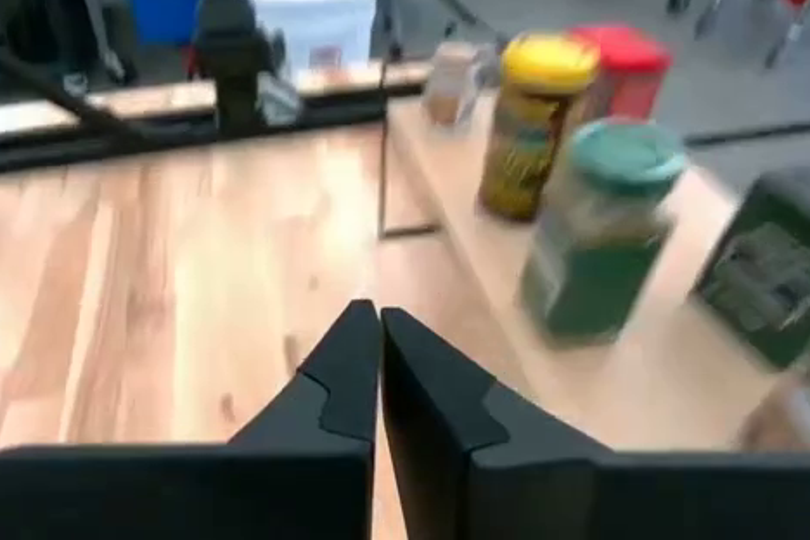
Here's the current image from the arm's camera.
How far are the gripper fingertips from the jar at <603, 227>? No need to be exact. Write numbers in words. -> One hundred sixty-four millimetres.
